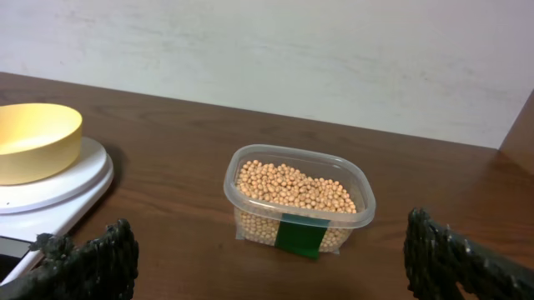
[request] need to line the fingers up with the white scale at x=45, y=204, which way, left or right? Use a full sentence.
[reply] For alignment with the white scale at x=45, y=204, the direction of travel is left.
[request] how far forward along the gripper's pointing direction is the pale yellow-green bowl at x=39, y=125 relative to the finger tips
Use a full sentence.
[reply] Depth-wise, along the approach, the pale yellow-green bowl at x=39, y=125 lies in front of the fingers by 238 millimetres.
[request] Give me the fingertip distance to the green label at x=299, y=237. Use a full sentence.
[reply] From the fingertips, the distance to the green label at x=299, y=237 comes to 195 millimetres.
